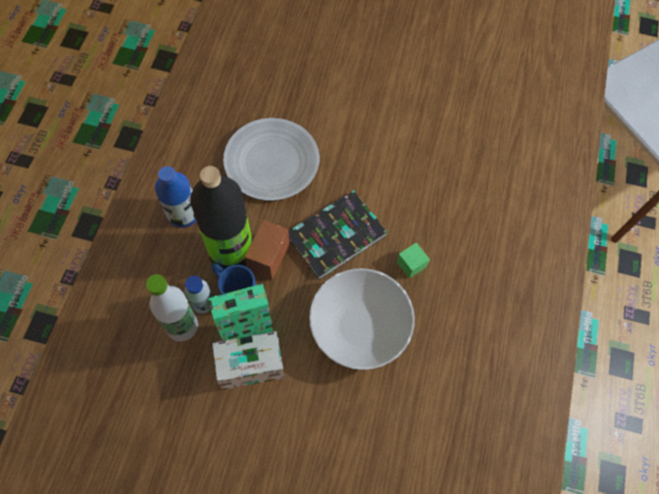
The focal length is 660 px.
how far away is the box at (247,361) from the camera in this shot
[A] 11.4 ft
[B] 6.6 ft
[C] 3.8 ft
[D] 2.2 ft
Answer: [C]
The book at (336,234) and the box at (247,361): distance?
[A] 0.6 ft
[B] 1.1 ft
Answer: [B]
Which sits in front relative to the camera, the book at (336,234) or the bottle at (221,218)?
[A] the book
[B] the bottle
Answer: [B]
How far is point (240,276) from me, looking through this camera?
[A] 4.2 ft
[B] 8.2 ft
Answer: [A]
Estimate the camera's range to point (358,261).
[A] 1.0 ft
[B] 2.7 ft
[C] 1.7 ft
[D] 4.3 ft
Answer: [D]
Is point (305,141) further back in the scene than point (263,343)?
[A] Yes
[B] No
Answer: [A]
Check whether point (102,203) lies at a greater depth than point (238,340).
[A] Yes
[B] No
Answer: [A]
